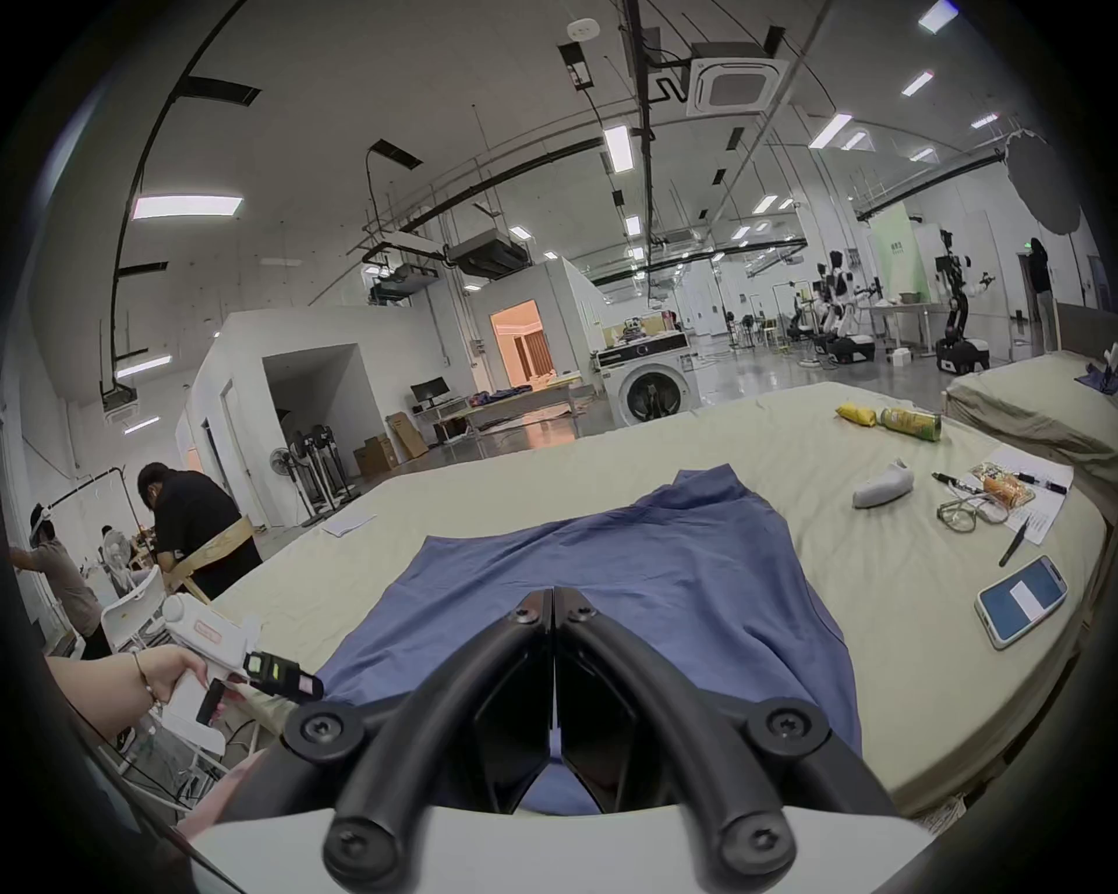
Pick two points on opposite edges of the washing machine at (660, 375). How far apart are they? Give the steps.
Real size ≈ 59.0 cm
Endpoints: (605, 390), (693, 367)
Apparent size = √((693 − 605)² + (390 − 367)²) = 91 px
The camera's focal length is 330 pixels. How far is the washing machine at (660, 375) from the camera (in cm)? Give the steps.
Depth = focal length × real size / apparent size = 330 × 59.0 / 91 = 214.0 cm
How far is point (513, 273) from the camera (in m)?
6.638
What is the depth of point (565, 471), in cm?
90.0
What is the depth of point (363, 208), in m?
4.799
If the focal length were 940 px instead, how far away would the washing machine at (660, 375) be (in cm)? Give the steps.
Depth = focal length × real size / apparent size = 940 × 59.0 / 91 = 609.5 cm
